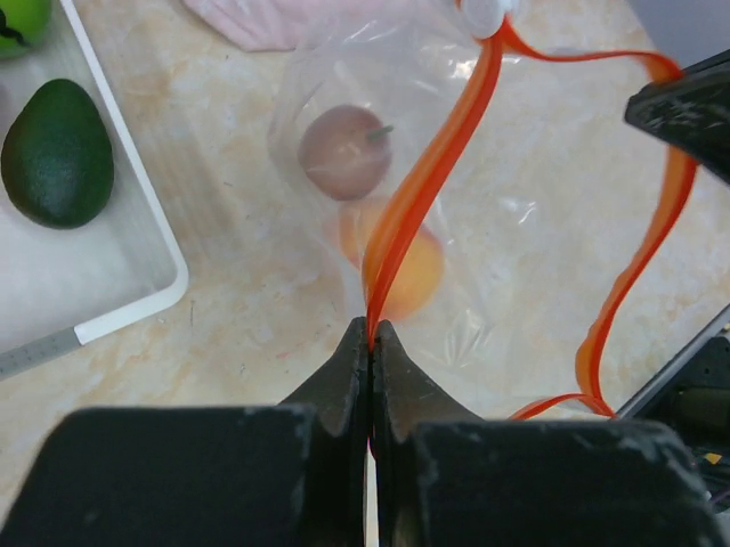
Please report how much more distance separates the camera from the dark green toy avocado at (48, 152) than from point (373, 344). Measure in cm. Estimated 14.5 centimetres.
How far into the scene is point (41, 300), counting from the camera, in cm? About 30.0 centimetres.
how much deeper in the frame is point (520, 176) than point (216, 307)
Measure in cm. Around 10.3 centimetres, I think.
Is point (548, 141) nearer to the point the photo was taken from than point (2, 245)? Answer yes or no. no
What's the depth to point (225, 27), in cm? Estimated at 35.6 centimetres.
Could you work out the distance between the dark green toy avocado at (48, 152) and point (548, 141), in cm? ~42.8 centimetres
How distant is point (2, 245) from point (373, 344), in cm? 30.8 centimetres
